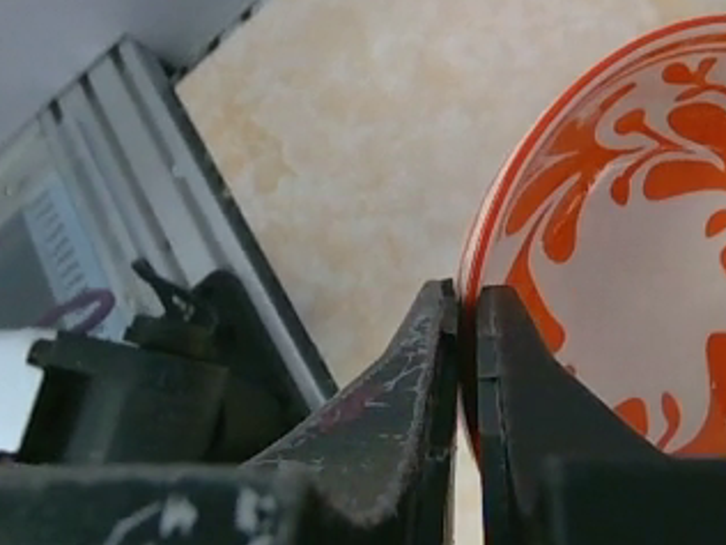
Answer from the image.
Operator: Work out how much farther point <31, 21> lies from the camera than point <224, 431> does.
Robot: 18.4 centimetres farther.
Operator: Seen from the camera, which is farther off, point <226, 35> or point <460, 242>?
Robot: Looks like point <226, 35>.
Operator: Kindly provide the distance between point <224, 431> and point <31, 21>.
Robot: They're about 34.0 centimetres apart.
